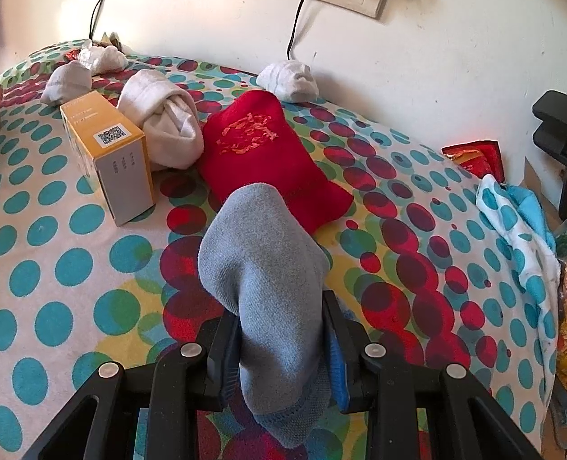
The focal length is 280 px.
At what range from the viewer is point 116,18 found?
284 millimetres

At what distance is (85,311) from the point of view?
0.106 meters

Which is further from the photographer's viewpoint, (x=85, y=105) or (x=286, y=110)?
(x=286, y=110)

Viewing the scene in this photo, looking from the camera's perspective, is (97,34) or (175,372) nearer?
(175,372)

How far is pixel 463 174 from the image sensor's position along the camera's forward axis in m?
0.274

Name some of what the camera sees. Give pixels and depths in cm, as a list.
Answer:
- rolled white sock [164, 120]: 14.8 cm
- red embroidered pouch [268, 156]: 14.4 cm

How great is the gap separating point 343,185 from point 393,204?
0.042 meters

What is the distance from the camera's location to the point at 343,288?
0.484 feet

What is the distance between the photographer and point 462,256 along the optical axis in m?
0.185

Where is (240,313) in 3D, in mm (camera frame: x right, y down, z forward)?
(-15, 29, 93)

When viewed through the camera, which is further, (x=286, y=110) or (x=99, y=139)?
(x=286, y=110)

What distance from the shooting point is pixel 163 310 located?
4.68 inches

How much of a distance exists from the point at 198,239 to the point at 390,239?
124 millimetres

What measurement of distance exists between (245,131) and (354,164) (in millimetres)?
113

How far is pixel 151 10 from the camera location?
26.9cm

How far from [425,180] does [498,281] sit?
0.118m

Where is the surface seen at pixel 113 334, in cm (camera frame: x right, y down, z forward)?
(-7.9, 4.9, 10.4)

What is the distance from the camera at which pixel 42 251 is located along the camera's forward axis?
0.117 metres
